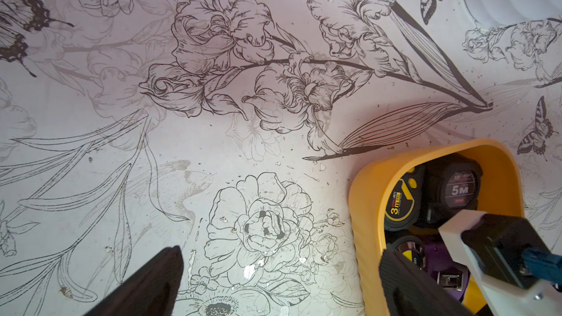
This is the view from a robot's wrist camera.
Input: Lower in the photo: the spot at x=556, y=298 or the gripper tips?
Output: the spot at x=556, y=298
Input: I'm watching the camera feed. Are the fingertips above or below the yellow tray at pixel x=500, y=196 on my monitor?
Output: below
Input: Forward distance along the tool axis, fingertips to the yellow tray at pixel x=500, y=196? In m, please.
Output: 0.108 metres
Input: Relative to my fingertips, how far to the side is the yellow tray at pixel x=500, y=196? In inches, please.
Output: 8.7 inches to the right
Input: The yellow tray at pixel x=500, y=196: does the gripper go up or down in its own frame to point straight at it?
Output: down
